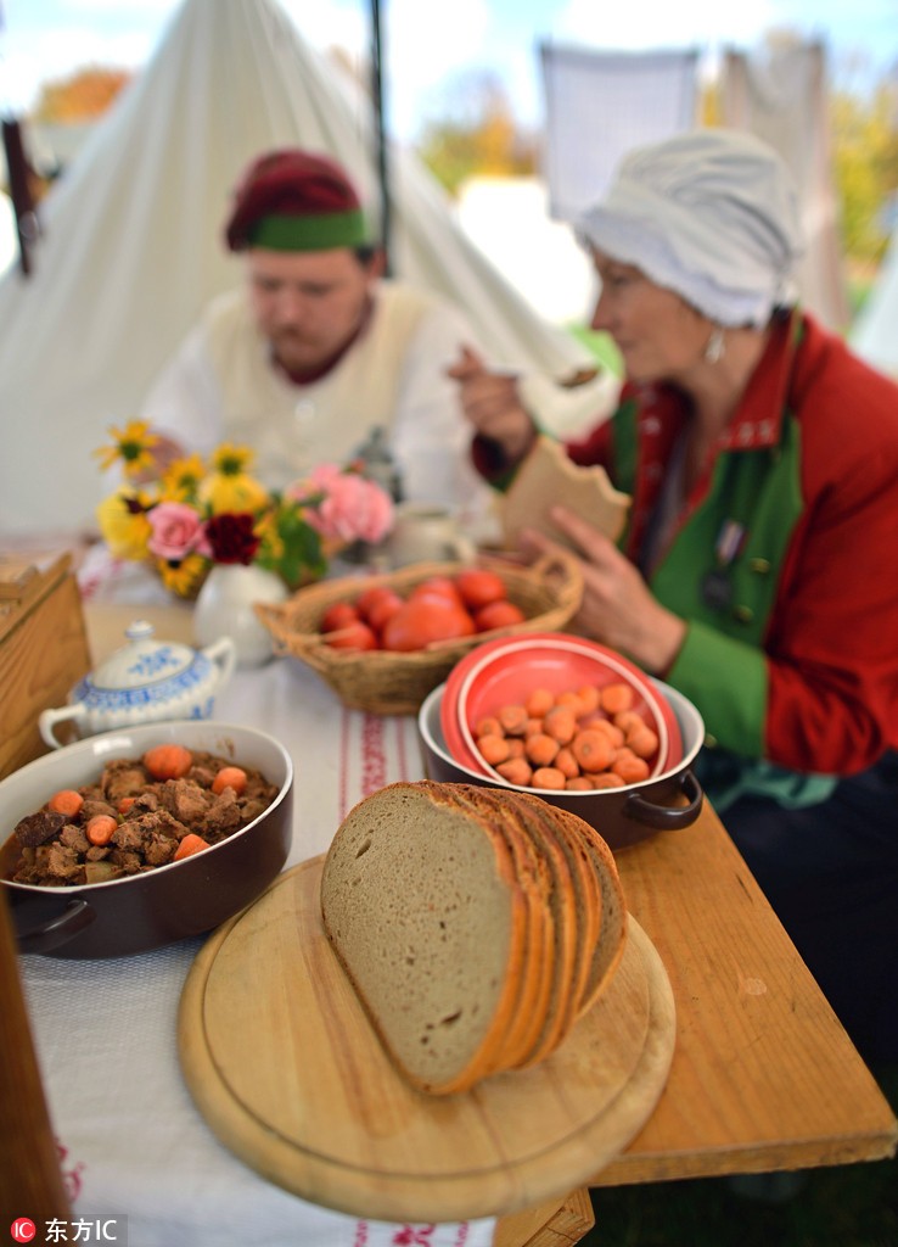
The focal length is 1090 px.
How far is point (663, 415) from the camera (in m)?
1.473
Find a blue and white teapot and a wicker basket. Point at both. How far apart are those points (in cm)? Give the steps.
Blue and white teapot: pixel (145, 684), depth ≈ 88.7 cm
Wicker basket: pixel (432, 663), depth ≈ 94.6 cm
Offset in the image plane ≈ 23.4 cm
Depth offset = 94.6 − 88.7 = 5.9 cm
Distance = √(offset in the image plane² + depth offset²) = √(23.4² + 5.9²) = 24.1 cm
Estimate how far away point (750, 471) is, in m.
1.238
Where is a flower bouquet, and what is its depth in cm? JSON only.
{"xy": [230, 513], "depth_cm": 106.1}
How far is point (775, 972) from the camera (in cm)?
70.4
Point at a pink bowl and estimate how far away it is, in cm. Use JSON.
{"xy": [556, 675], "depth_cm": 92.3}
